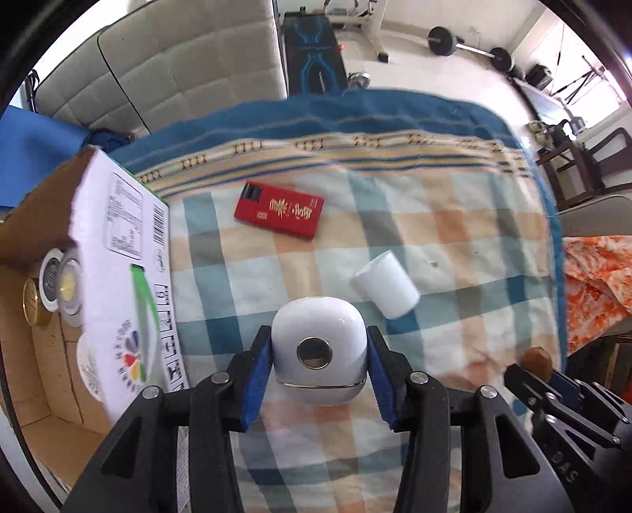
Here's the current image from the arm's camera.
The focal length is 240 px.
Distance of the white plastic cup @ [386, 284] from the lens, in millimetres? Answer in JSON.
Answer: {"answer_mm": 167}
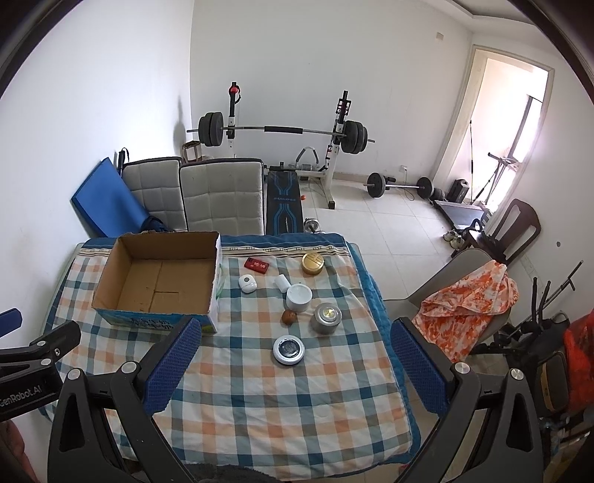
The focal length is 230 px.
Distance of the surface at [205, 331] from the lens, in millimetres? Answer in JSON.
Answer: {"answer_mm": 408}
